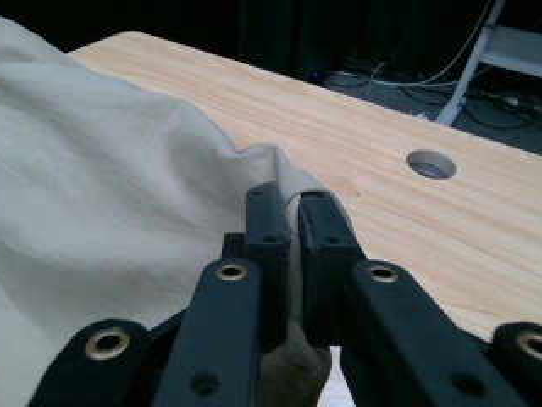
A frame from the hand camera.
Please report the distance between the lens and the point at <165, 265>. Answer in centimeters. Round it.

11

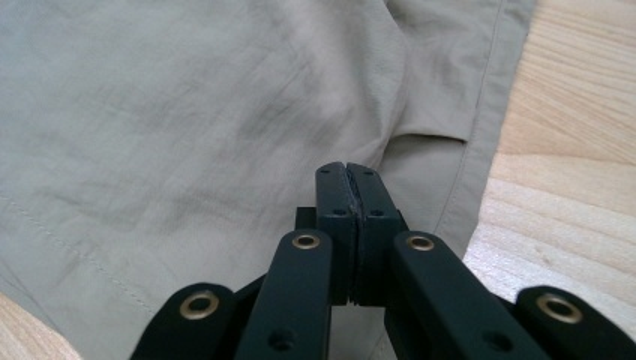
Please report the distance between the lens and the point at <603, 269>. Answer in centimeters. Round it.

11

